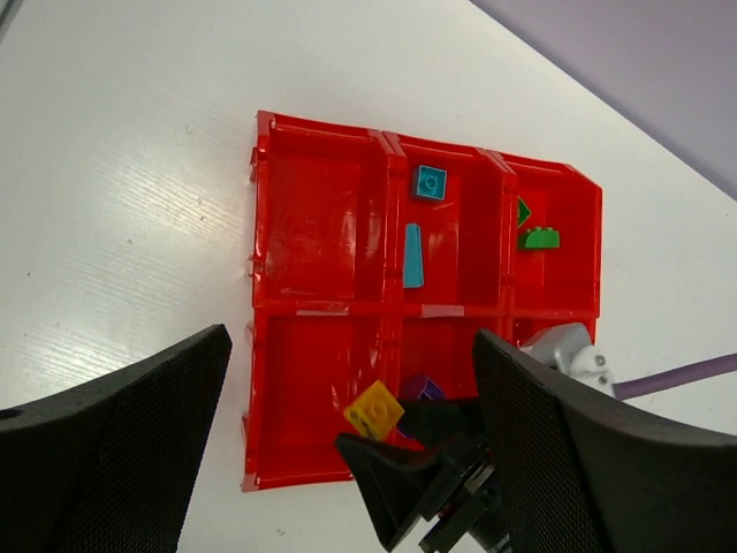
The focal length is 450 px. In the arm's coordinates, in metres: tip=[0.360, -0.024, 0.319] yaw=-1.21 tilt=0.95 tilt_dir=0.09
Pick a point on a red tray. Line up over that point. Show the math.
Red tray: pixel (259, 230)
Spot straight below the gripper: (264, 305)
Offset right in the image ≈ -0.005 m
Offset up in the image ≈ 0.061 m
Image right, in the arm's axes = (cos(yaw), sin(yaw)) = (cos(-1.21), sin(-1.21)) = (0.353, -0.936)
Image up, in the arm's axes = (-sin(yaw), cos(yaw)) = (0.936, 0.353)
Move = offset right × image right + offset up × image up = -0.005 × (0.353, -0.936) + 0.061 × (0.936, 0.353) = (0.055, 0.026) m
Goal = tip + move = (0.360, -0.024) + (0.055, 0.026) = (0.415, 0.002) m
Length of the move = √(0.055² + 0.026²) = 0.061 m
Lined up before the move (within 0.02 m)? 0.061 ≥ 0.02, so no
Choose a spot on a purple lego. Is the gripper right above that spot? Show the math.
Purple lego: pixel (423, 391)
Spot straight below the gripper: (264, 305)
Offset right in the image ≈ 0.164 m
Offset up in the image ≈ -0.089 m
Image right, in the arm's axes = (cos(yaw), sin(yaw)) = (cos(-1.21), sin(-1.21)) = (0.353, -0.936)
Image up, in the arm's axes = (-sin(yaw), cos(yaw)) = (0.936, 0.353)
Move = offset right × image right + offset up × image up = 0.164 × (0.353, -0.936) + (-0.089) × (0.936, 0.353) = (-0.025, -0.185) m
Goal = tip + move = (0.360, -0.024) + (-0.025, -0.185) = (0.335, -0.209) m
Length of the move = √((-0.025)² + (-0.185)²) = 0.187 m
Lined up (within 0.02 m)? 0.187 ≥ 0.02, so no
